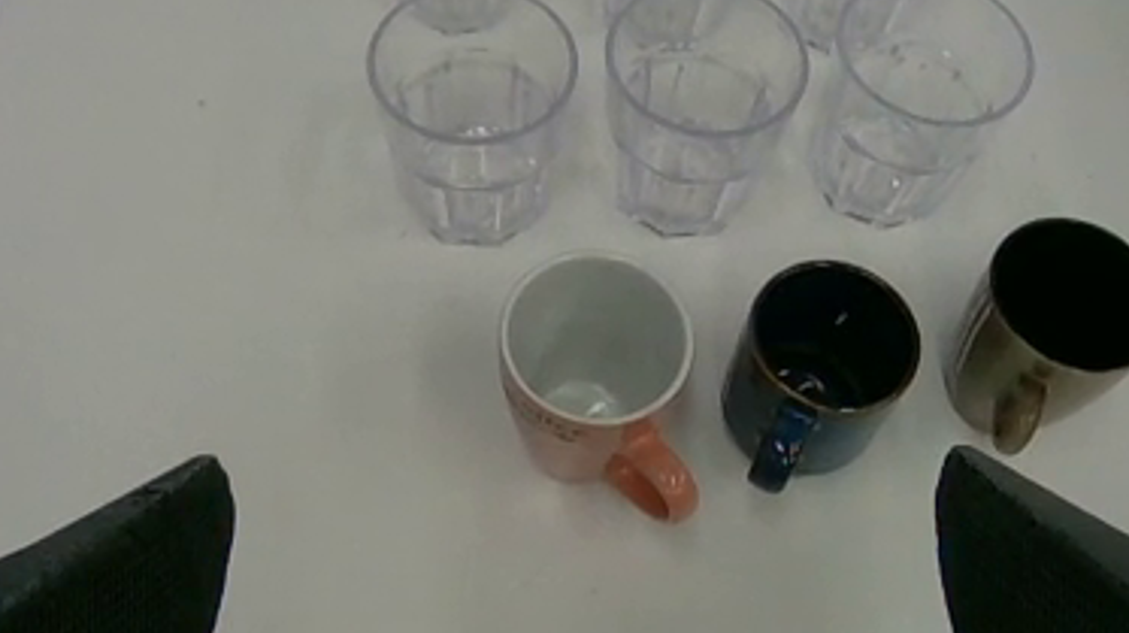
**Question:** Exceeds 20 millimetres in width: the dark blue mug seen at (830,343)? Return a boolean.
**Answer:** true

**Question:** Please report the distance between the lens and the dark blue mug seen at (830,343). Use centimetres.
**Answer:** Its depth is about 48 centimetres.

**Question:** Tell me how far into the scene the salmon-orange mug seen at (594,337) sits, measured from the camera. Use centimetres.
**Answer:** Looks like 47 centimetres.

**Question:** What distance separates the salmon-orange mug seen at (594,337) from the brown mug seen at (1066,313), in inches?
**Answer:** Looks like 8 inches.

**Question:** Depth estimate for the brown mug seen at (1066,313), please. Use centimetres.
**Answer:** 48 centimetres or so.

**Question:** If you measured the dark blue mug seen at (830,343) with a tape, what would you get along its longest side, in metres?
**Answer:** close to 0.09 metres

